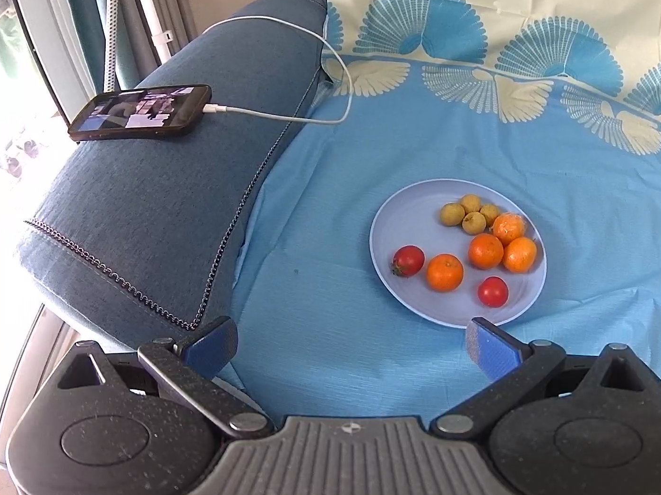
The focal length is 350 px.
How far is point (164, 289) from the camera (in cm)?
24.9
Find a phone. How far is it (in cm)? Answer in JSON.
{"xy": [168, 110], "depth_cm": 28.2}
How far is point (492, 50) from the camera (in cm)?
56.1
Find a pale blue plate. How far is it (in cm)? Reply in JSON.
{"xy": [407, 219], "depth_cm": 39.0}
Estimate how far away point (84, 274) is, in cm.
19.7
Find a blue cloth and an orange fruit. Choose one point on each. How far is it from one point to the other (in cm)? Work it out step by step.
Blue cloth: pixel (643, 238), depth ≈ 36.7 cm
Orange fruit: pixel (443, 270), depth ≈ 32.5 cm
Offset across the image ≈ 31.9 cm
Depth offset = 36.7 - 32.5 = 4.2 cm
Straight-line distance = √(offset across the image² + depth offset²) = √(31.9² + 4.2²) = 32.2 cm
